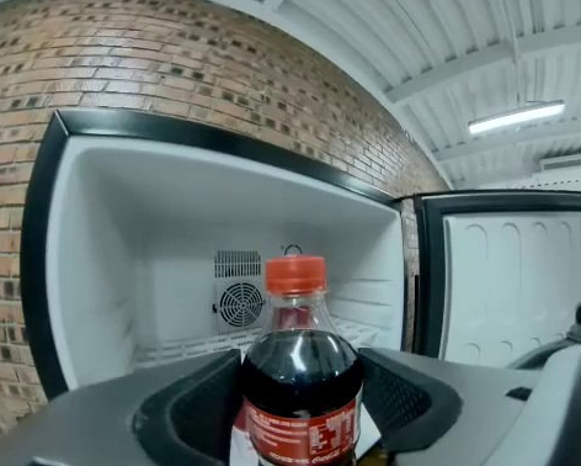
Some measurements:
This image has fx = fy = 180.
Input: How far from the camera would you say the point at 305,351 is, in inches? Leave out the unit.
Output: 3.3
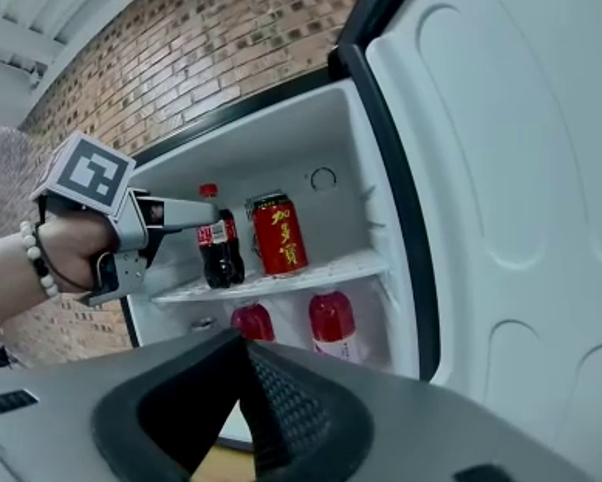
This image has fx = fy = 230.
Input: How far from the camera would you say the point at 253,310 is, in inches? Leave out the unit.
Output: 13.7
